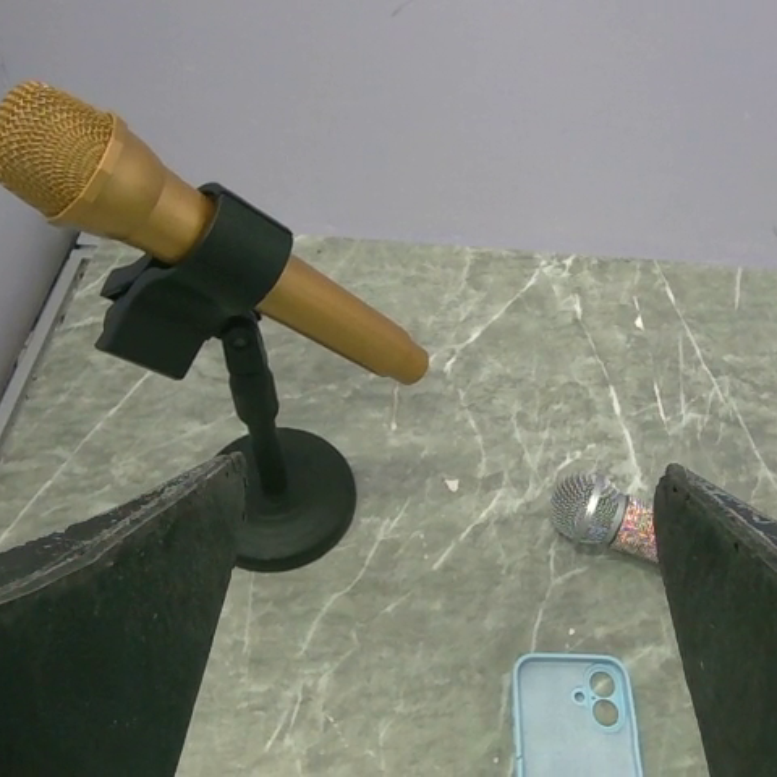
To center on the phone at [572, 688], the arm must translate right.
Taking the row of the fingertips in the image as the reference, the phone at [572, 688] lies below it.
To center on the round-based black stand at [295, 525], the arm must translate left.
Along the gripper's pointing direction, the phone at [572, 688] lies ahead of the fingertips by 5.4 cm.
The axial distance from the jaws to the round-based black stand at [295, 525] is 14.8 cm.
